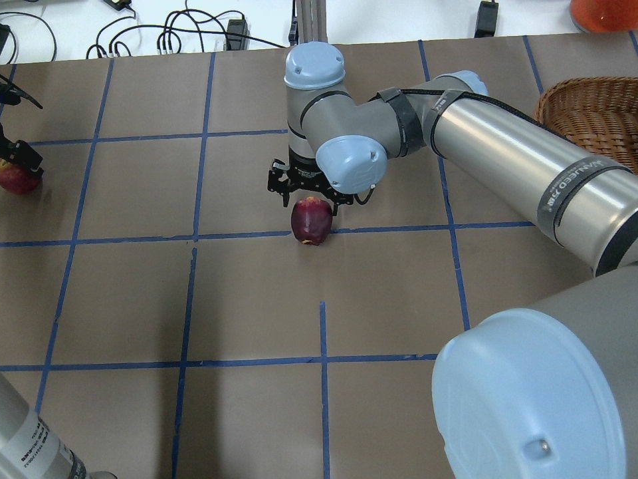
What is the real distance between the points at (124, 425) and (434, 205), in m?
0.672
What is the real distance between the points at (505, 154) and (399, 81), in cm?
65.5
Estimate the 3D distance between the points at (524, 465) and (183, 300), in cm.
71.1
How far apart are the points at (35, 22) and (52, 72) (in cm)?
32.2
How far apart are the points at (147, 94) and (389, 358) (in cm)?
77.3
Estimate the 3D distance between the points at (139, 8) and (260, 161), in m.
0.689
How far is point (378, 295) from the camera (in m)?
0.829
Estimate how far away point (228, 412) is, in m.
0.761
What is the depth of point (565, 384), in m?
0.215
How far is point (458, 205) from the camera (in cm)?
89.9
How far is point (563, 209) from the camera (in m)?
0.370
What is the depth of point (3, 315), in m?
0.850
